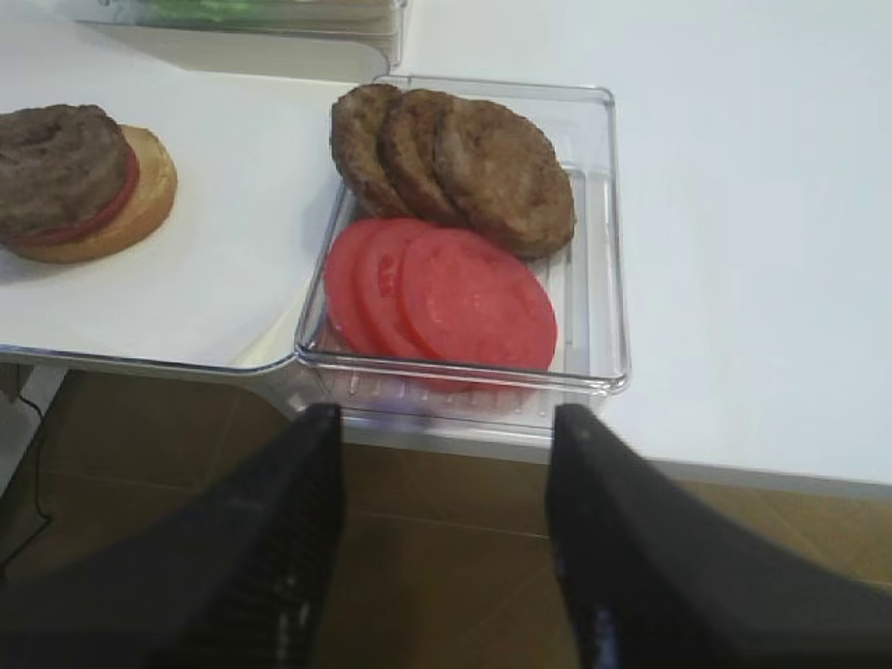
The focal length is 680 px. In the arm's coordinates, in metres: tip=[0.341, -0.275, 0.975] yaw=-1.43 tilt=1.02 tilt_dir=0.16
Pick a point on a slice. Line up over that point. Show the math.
Slice: at (475, 307)
Spot straight below the gripper: (456, 643)
Gap right in the picture ≈ 0.009 m
Gap up in the picture ≈ 0.131 m
Picture right, in the arm's axes = (cos(yaw), sin(yaw)) = (cos(-1.43), sin(-1.43)) = (0.140, -0.990)
Picture up, in the arm's axes = (-sin(yaw), cos(yaw)) = (0.990, 0.140)
Move = gap right * picture right + gap up * picture up = 0.009 * (0.140, -0.990) + 0.131 * (0.990, 0.140) = (0.131, 0.009) m
Target = tip + move = (0.341, -0.275) + (0.131, 0.009) = (0.472, -0.266) m
Length of the move = sqrt(0.131^2 + 0.009^2) = 0.131 m
Lined up to begin with (within 0.02 m)? 0.131 >= 0.02, so no
